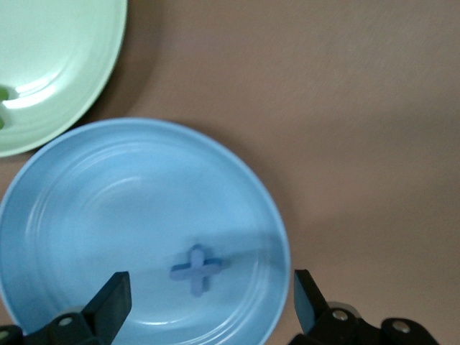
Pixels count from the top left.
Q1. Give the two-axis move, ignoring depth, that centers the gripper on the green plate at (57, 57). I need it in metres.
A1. 0.104 meters to the left / 0.134 meters up.

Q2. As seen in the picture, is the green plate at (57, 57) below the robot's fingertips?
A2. No.

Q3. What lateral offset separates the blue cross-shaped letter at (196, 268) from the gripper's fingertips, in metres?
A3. 0.013 meters to the left.

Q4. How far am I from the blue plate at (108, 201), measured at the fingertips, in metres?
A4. 0.092 meters.

